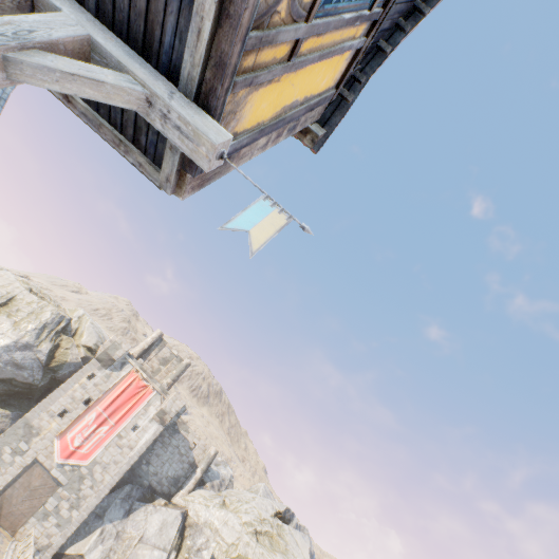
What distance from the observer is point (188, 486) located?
32009 mm

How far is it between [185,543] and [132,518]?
4.97m

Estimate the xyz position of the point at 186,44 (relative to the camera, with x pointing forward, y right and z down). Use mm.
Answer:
(2186, -617, -1533)

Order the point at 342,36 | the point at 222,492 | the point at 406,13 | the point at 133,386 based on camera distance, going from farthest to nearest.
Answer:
1. the point at 222,492
2. the point at 133,386
3. the point at 406,13
4. the point at 342,36

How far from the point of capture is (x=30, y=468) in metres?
24.4

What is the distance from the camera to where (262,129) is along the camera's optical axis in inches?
138

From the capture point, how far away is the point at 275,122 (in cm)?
365

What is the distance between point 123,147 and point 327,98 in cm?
285

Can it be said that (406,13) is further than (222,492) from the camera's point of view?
No

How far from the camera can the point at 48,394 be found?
2897cm

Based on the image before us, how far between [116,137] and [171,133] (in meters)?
0.99

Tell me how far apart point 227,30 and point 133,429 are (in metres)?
34.8

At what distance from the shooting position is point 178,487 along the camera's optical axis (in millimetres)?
31974

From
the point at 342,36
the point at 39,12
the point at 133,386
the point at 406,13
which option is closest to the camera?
the point at 39,12

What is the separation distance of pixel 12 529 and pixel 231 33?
33.9m

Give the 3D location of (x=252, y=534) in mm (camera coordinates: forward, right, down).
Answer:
(29942, -2593, 22753)

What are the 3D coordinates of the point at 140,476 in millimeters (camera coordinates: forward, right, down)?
(30599, -13119, 18302)

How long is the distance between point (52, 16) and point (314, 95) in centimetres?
284

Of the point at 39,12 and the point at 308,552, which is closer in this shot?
the point at 39,12

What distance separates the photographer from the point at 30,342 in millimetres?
27519

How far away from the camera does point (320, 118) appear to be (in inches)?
213

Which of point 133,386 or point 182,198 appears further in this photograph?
point 133,386

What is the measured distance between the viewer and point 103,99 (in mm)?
2292
